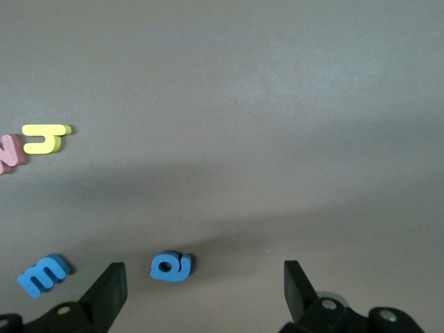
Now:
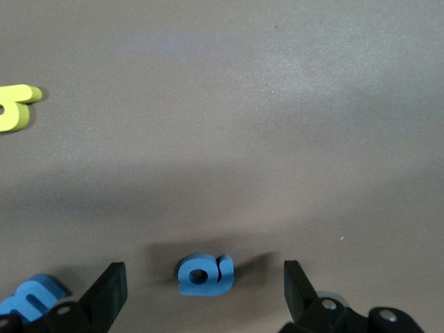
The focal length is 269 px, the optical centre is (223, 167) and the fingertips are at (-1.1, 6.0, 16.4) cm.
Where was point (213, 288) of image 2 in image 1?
[175, 275]
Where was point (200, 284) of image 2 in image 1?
[166, 272]
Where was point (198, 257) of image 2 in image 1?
[166, 253]
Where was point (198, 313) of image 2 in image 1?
[163, 292]
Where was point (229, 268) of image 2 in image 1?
[187, 263]
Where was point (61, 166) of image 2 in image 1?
[79, 173]
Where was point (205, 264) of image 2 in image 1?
[170, 259]
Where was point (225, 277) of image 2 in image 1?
[184, 269]
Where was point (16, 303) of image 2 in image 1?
[35, 272]
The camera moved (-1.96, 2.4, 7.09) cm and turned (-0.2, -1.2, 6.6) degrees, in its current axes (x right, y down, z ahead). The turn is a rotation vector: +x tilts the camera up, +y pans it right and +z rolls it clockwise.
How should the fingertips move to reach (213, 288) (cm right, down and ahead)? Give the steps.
Same point in image 1: (175, 275)
Lens distortion: small
Without the rotation = (175, 275) rotated by (0.2, 1.2, -6.6) degrees = (193, 278)
Parallax in x = 193 − 213 = -20 px
Pixels from centre = 193 − 223 = -30 px
Depth = (focal length × move right − pixels from centre × move ahead) / parallax = (269 × (-1.96) − (-30) × 7.09) / (-20) = (-527.24 − (-212.7)) / (-20) = -314.54 / (-20) = 15.7 cm
Right of the camera = (x − centre x) × depth / focal length = (213 − 223) × 15.7 / 269 = -0.6 cm
Down from the camera = (y − centre y) × depth / focal length = (288 − 167) × 15.7 / 269 = 7.1 cm
From the fingertips = (right, down, depth) − fingertips = (-0.6, 7.1, 15.7) − (-1.1, 6.0, 16.4) = (0.5, 1.1, -0.7) cm
If I closed now, would that point be between the fingertips? maybe
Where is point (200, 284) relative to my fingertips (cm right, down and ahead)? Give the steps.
Same point in image 1: (166, 272)
Lens distortion: small
Without the rotation = (166, 272) rotated by (0.2, 1.2, -6.6) degrees = (184, 276)
Parallax in x = 184 − 200 = -16 px
Pixels from centre = 184 − 223 = -39 px
Depth = (focal length × move right − pixels from centre × move ahead) / parallax = (269 × (-1.96) − (-39) × 7.09) / (-16) = (-527.24 − (-276.51)) / (-16) = -250.73 / (-16) = 15.7 cm
Right of the camera = (x − centre x) × depth / focal length = (200 − 223) × 15.7 / 269 = -1.3 cm
Down from the camera = (y − centre y) × depth / focal length = (284 − 167) × 15.7 / 269 = 6.8 cm
From the fingertips = (right, down, depth) − fingertips = (-1.3, 6.8, 15.7) − (-1.1, 6.0, 16.4) = (-0.2, 0.8, -0.7) cm
If I closed now, would that point be between the fingertips? yes
